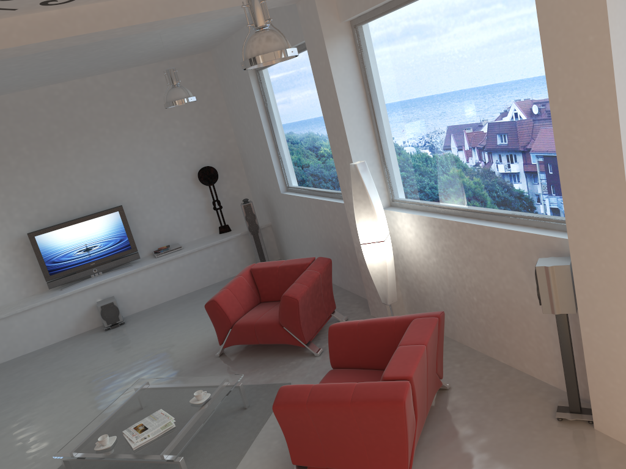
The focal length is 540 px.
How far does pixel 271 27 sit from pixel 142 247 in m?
4.17

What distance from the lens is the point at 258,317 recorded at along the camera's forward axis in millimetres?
5664

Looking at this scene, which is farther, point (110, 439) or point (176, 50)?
point (176, 50)

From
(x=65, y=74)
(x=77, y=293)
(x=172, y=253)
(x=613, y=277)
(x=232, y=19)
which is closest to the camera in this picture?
(x=613, y=277)

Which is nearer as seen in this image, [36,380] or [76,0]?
[76,0]

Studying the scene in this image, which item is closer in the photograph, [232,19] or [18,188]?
[232,19]

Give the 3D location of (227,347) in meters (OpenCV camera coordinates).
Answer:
(-0.97, 1.28, 6.11)

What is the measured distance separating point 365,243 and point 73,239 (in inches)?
200

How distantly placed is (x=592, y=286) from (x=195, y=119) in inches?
275

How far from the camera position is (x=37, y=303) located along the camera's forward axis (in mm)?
7558

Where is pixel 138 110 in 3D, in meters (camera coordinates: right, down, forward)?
(-2.70, -1.92, 8.39)

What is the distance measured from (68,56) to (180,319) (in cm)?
355

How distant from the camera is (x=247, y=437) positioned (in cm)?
432

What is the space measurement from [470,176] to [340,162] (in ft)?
5.12

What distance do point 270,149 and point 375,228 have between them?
3365 millimetres

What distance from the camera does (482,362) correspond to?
178 inches

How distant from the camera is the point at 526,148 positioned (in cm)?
365

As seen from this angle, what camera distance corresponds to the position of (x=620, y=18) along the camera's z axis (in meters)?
2.54

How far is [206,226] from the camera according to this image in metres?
9.06

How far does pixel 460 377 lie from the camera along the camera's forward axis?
14.4ft

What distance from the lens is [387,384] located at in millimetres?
3211

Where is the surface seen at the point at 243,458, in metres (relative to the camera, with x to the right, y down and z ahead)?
(-0.53, 1.69, 4.07)

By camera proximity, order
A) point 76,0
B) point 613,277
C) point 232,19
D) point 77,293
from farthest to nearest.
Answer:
point 77,293, point 232,19, point 76,0, point 613,277
